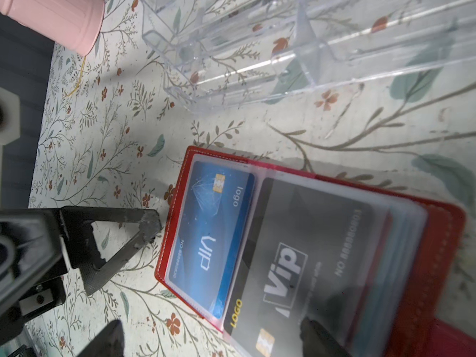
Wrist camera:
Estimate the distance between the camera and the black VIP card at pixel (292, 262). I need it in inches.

4.6

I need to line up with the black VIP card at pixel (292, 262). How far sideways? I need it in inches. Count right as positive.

1.4

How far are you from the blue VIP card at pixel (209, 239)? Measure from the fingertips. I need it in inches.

2.4

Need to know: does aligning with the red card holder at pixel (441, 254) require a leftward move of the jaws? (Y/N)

N.

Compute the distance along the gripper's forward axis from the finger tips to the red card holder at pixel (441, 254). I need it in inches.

0.4

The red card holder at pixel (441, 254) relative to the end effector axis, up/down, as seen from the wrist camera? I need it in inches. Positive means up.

1.2

